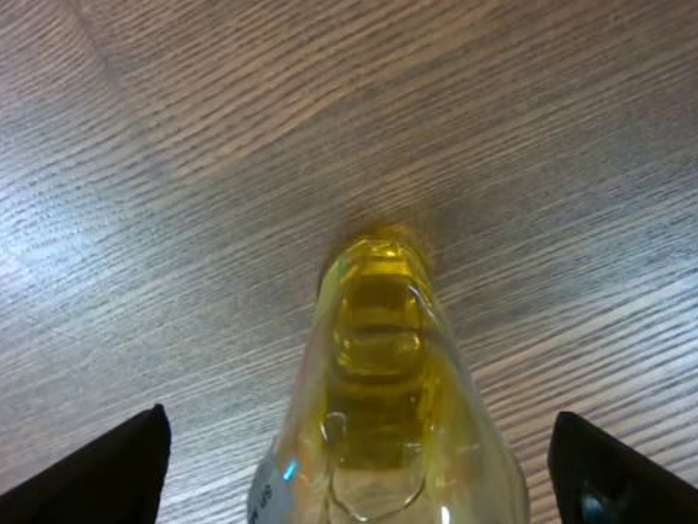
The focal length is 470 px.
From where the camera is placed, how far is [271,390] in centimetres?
20.4

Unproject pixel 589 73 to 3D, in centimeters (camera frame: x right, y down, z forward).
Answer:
(8.6, -6.7, 16.4)

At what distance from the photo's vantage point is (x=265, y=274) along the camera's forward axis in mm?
190

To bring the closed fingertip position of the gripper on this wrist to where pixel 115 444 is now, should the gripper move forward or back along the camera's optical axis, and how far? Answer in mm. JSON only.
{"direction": "back", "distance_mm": 18}

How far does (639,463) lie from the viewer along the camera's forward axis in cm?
6.9

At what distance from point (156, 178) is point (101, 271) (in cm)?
4.6

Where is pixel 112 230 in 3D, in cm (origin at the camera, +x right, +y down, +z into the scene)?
(-9.3, -1.2, 18.8)

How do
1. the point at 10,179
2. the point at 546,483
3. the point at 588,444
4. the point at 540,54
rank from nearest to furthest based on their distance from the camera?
the point at 588,444 → the point at 540,54 → the point at 10,179 → the point at 546,483

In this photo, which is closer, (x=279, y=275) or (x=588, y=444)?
(x=588, y=444)

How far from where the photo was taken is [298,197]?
0.181m

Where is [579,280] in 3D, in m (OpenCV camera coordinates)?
(0.092, 0.007, 0.185)

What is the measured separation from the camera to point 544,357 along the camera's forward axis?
0.194 m

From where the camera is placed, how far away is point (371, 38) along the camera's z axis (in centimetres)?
16.5

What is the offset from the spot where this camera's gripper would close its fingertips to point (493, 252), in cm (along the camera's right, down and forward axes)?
(5.5, -3.8, 8.8)

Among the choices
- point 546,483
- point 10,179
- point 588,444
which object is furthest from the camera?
point 546,483

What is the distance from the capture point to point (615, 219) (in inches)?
6.98

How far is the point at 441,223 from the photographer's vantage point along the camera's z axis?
7.13 inches

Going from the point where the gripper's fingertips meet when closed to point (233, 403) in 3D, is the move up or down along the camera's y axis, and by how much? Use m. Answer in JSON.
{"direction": "down", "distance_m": 0.027}

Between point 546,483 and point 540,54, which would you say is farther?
point 546,483

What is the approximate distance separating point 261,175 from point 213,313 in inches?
2.39

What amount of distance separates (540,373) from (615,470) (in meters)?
0.133

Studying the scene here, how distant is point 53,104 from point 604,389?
24.7 centimetres

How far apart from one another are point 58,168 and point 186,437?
12.5 centimetres

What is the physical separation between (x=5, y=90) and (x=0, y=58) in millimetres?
11

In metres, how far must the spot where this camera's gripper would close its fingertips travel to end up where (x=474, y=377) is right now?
0.116

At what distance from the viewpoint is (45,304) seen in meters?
0.198
